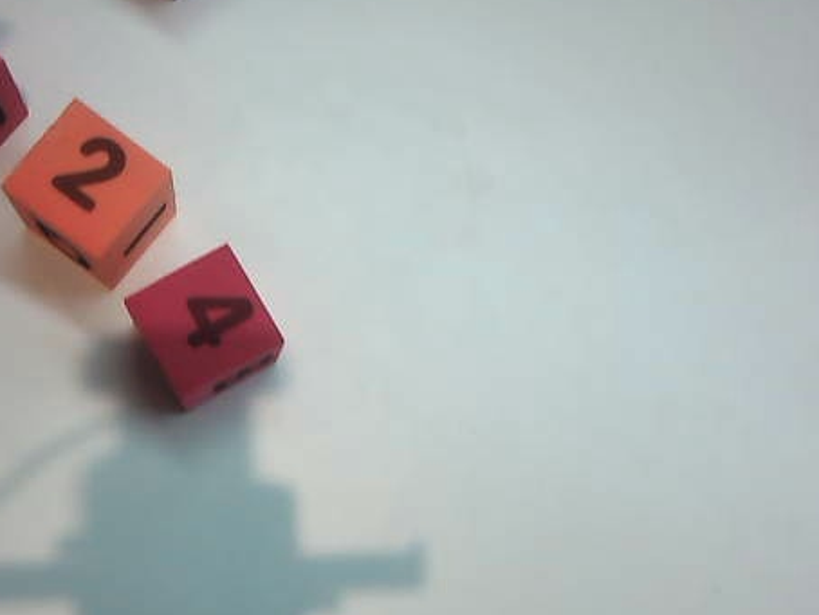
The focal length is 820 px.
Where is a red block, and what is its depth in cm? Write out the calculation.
Location: (208, 329)
Endpoints: (155, 356), (259, 296)
Size in pixels = sqrt((259 - 155)^2 + (356 - 296)^2) = 120 px
Actual size: about 5.0 cm
Depth = focal length * actual size / size in pixels = 820 * 5.0 / 120 = 34.2 cm
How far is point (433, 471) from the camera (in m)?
0.40
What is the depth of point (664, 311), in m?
0.43
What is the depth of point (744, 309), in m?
0.44
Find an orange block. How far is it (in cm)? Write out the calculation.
Location: (89, 188)
Endpoints: (33, 147), (152, 238)
Size in pixels = sqrt((152 - 33)^2 + (238 - 147)^2) = 150 px
Actual size: about 6.3 cm
Depth = focal length * actual size / size in pixels = 820 * 6.3 / 150 = 34.4 cm
